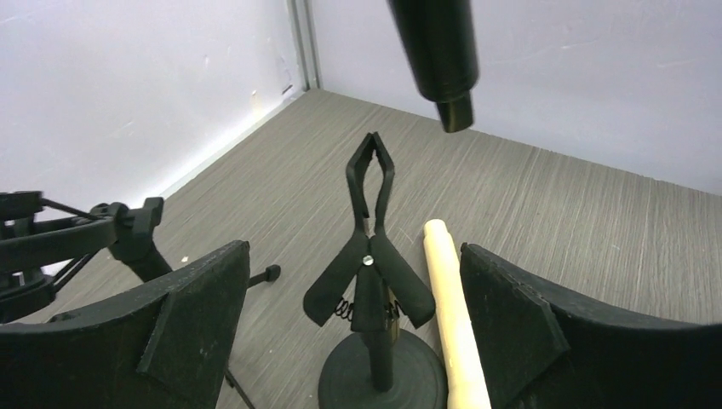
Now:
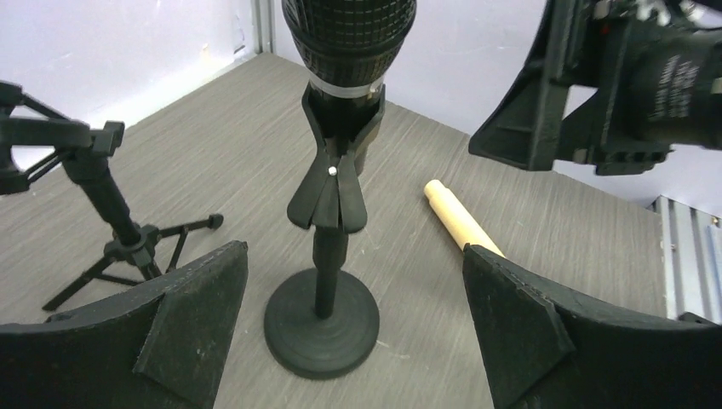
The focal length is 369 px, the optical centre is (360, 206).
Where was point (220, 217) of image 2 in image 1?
[278, 268]
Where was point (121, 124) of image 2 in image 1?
[159, 200]
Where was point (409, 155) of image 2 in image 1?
[471, 179]
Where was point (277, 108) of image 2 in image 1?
[327, 145]
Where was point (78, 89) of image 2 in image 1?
[141, 153]
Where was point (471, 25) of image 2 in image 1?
[527, 29]
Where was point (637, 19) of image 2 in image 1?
out of view
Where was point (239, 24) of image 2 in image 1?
[284, 65]
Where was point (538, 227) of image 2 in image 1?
[640, 250]
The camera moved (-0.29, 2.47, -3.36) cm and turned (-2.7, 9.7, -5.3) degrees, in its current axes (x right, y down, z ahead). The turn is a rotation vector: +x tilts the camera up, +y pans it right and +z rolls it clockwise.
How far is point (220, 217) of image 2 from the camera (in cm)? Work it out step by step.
Same point in image 1: (278, 268)
Lens distortion: small
Corrected for the turn = (278, 268) rotated by (2.7, -9.7, 5.3) degrees = (205, 242)
Disparity in y = 242 - 217 = 25 px
Pixels from centre = 242 - 206 = 36 px
Depth = (focal length * move down - pixels from centre * move ahead) / disparity = (369 * 2.47 - 36 * (-3.36)) / 25 = (911.43 - (-120.96)) / 25 = 1032.39 / 25 = 41.3 cm
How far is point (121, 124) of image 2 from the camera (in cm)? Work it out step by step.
Same point in image 1: (159, 200)
Lens distortion: small
Corrected for the turn = (159, 200) rotated by (2.7, -9.7, 5.3) degrees = (71, 157)
Disparity in x = 71 - 121 = -50 px
Pixels from centre = 71 - 360 = -289 px
Depth = (focal length * move right - pixels from centre * move ahead) / disparity = (369 * (-0.29) - (-289) * (-3.36)) / (-50) = (-107.01 - 971.04) / (-50) = -1078.05 / (-50) = 21.6 cm
